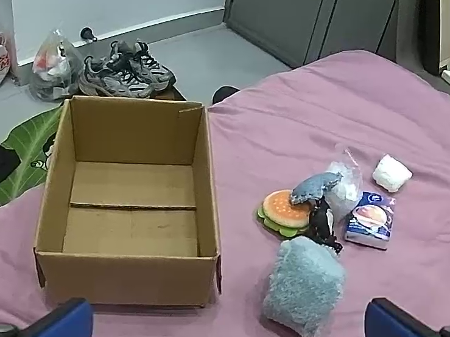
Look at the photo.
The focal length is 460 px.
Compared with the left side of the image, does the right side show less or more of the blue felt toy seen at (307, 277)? more
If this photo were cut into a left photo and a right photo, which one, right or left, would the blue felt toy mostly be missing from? left
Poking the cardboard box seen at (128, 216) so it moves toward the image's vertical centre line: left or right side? left
